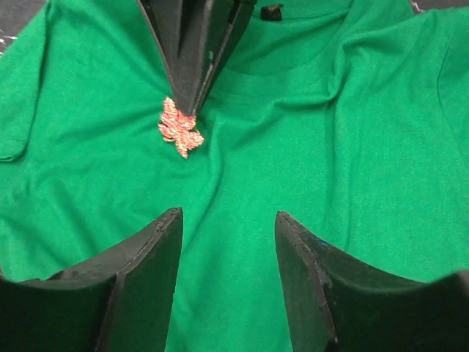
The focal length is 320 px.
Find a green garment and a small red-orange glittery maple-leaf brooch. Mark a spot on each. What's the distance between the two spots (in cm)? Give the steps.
Green garment: at (373, 120), depth ~ 24.4 cm
Small red-orange glittery maple-leaf brooch: at (176, 125), depth ~ 23.8 cm
Offset across the image ~ 15.1 cm
Depth offset = 24.4 - 23.8 = 0.6 cm
Straight-line distance = sqrt(offset across the image**2 + depth offset**2) = sqrt(15.1**2 + 0.6**2) = 15.1 cm
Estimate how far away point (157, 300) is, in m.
0.101
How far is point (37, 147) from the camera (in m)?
0.254
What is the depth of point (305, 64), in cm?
25.5
